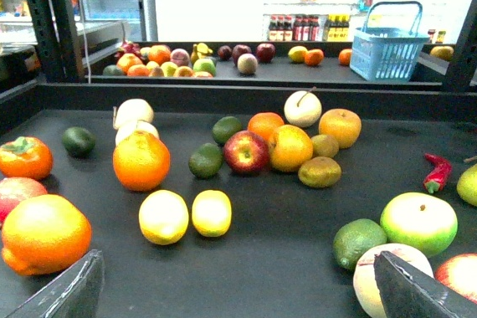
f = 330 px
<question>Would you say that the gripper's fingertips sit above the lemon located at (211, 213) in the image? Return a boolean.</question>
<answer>False.</answer>
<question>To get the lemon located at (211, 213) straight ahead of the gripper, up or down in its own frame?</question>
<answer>The gripper should go down.</answer>
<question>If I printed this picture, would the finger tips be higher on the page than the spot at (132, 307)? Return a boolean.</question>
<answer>True.</answer>
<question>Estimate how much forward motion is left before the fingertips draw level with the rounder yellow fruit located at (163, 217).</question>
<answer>The rounder yellow fruit located at (163, 217): 11.5 in.</answer>
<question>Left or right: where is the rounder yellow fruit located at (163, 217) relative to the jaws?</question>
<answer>Confirmed: left.</answer>
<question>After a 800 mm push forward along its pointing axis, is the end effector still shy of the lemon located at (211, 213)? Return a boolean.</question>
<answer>False</answer>
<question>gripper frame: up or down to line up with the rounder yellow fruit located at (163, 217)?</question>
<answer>Shift down.</answer>
